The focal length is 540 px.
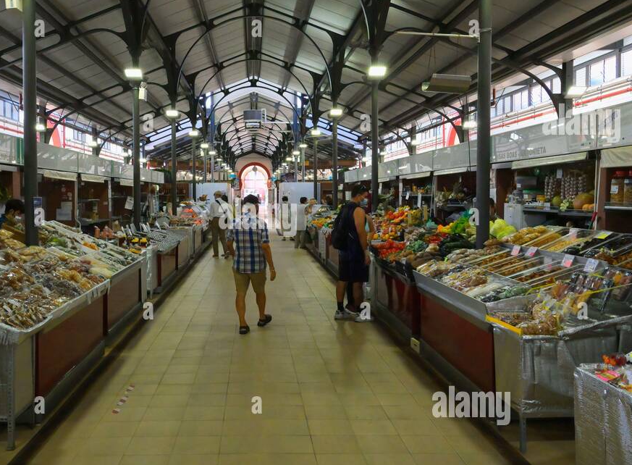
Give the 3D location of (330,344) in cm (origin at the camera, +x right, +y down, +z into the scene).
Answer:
(15, 127, 618)

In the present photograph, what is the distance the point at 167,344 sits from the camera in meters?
6.03

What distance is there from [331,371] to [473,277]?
158 centimetres

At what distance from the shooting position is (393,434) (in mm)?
3812

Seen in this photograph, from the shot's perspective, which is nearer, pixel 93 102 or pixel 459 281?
pixel 459 281

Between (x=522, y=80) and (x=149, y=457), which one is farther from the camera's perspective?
(x=522, y=80)

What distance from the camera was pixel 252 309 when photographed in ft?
26.4

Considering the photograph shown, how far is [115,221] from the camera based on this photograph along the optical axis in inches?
428

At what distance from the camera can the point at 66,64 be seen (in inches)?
561

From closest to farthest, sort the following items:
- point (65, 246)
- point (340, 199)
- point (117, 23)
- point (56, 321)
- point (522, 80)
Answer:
1. point (56, 321)
2. point (65, 246)
3. point (117, 23)
4. point (522, 80)
5. point (340, 199)

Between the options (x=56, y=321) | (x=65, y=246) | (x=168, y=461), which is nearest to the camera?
(x=168, y=461)

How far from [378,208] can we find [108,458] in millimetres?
10762

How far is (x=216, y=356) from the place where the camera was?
5.58m

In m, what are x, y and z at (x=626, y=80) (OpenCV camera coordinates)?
(6.26, -3.08, 11.95)

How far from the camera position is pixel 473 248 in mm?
6712

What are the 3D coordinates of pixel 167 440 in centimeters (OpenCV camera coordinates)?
(-101, 141, 355)

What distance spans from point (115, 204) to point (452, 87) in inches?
361

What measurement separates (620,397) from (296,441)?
6.29 feet

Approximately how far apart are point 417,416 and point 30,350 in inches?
112

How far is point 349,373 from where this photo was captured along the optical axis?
517 cm

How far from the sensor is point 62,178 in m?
8.34

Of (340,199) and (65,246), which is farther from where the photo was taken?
(340,199)

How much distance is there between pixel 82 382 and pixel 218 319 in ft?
9.44
